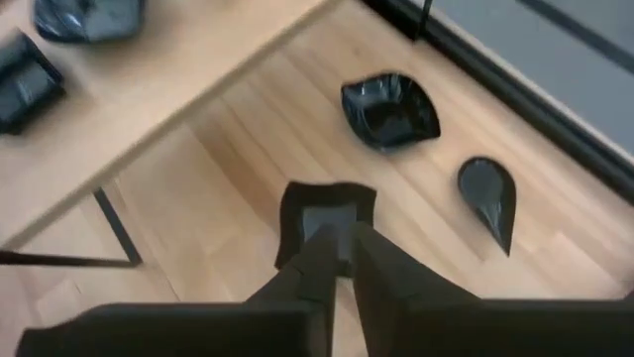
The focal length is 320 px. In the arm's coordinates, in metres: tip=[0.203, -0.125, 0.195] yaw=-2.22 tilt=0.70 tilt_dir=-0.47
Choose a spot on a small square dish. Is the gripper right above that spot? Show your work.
Small square dish: at (327, 212)
Spot straight below the gripper: (360, 270)
Gap right in the image ≈ -0.029 m
Gap up in the image ≈ 0.055 m
Image right, in the arm's axes = (cos(yaw), sin(yaw)) = (cos(-2.22), sin(-2.22)) = (-0.605, -0.797)
Image up, in the arm's axes = (-sin(yaw), cos(yaw)) = (0.797, -0.605)
Move = gap right × image right + gap up × image up = -0.029 × (-0.605, -0.797) + 0.055 × (0.797, -0.605) = (0.061, -0.010) m
New position = tip + move = (0.203, -0.125) + (0.061, -0.010) = (0.264, -0.135) m
Distance to move = √(0.061² + (-0.010)²) = 0.062 m
Lined up (within 0.02 m)? 0.062 ≥ 0.02, so no
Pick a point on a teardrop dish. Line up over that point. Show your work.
Teardrop dish: at (487, 199)
Spot straight below the gripper: (360, 270)
Gap right in the image ≈ 0.121 m
Gap up in the image ≈ 0.060 m
Image right, in the arm's axes = (cos(yaw), sin(yaw)) = (cos(-2.22), sin(-2.22)) = (-0.605, -0.797)
Image up, in the arm's axes = (-sin(yaw), cos(yaw)) = (0.797, -0.605)
Move = gap right × image right + gap up × image up = 0.121 × (-0.605, -0.797) + 0.060 × (0.797, -0.605) = (-0.025, -0.133) m
New position = tip + move = (0.203, -0.125) + (-0.025, -0.133) = (0.178, -0.258) m
Distance to move = √((-0.025)² + (-0.133)²) = 0.135 m
Lined up to begin with (within 0.02 m)? 0.135 ≥ 0.02, so no
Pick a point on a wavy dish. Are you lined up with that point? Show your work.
Wavy dish: at (388, 110)
Spot straight below the gripper: (360, 270)
Gap right in the image ≈ 0.037 m
Gap up in the image ≈ 0.156 m
Image right, in the arm's axes = (cos(yaw), sin(yaw)) = (cos(-2.22), sin(-2.22)) = (-0.605, -0.797)
Image up, in the arm's axes = (-sin(yaw), cos(yaw)) = (0.797, -0.605)
Move = gap right × image right + gap up × image up = 0.037 × (-0.605, -0.797) + 0.156 × (0.797, -0.605) = (0.102, -0.124) m
New position = tip + move = (0.203, -0.125) + (0.102, -0.124) = (0.305, -0.249) m
Distance to move = √(0.102² + (-0.124)²) = 0.161 m
Lined up (within 0.02 m)? 0.161 ≥ 0.02, so no
